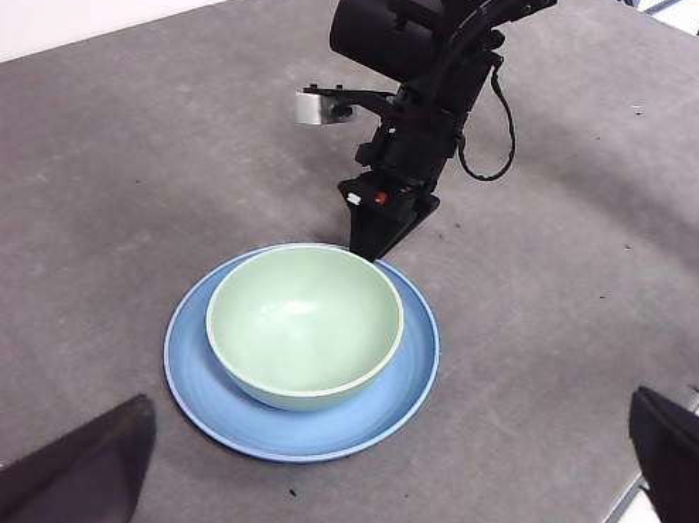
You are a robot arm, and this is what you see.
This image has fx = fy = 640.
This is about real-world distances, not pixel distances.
The Euclidean distance from the spot at (x=525, y=225) to the spot at (x=493, y=372) measures 186 millimetres.
The camera is separated from the spot at (x=493, y=372) by 496 millimetres.
Weighing the spot at (x=220, y=383) against the spot at (x=525, y=225) for camera distance, the nearer is the spot at (x=220, y=383).
The estimated depth of the spot at (x=518, y=286) from the camera is 562 millimetres.
Comparing the spot at (x=698, y=216) and the spot at (x=181, y=410), the smaller distance from the camera belongs to the spot at (x=181, y=410).
